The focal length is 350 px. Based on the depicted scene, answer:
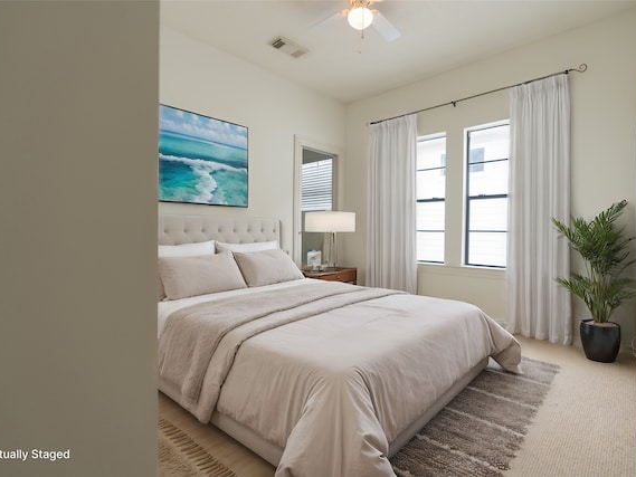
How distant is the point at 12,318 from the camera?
36cm

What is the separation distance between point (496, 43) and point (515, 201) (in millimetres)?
1643

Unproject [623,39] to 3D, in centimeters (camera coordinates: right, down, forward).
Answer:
(272, -177, 306)

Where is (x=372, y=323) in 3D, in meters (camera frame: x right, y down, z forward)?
(0.32, 0.50, 2.05)

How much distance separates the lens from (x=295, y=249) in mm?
4558

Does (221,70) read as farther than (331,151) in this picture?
No

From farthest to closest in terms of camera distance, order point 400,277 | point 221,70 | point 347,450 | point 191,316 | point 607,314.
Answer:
point 400,277
point 221,70
point 607,314
point 191,316
point 347,450

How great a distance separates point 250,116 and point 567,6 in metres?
3.19

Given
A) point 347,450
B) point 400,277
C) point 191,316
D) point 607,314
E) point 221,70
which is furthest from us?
point 400,277

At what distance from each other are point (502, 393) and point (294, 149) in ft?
11.5

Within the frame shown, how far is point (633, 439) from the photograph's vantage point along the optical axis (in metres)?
1.82

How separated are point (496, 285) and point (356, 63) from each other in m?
2.99

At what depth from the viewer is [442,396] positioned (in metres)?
2.04

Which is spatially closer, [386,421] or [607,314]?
[386,421]

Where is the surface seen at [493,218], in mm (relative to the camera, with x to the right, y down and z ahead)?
(2014, -231, 3965)

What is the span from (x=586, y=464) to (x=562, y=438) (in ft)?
0.68

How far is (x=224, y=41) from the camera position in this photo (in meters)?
3.61

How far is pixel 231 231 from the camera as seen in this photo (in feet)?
12.3

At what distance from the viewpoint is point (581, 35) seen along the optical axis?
3.26 metres

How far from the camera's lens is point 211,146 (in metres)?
3.68

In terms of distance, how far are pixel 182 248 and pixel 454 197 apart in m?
3.07

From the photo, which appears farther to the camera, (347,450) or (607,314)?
(607,314)

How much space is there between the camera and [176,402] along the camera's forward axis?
2231 millimetres
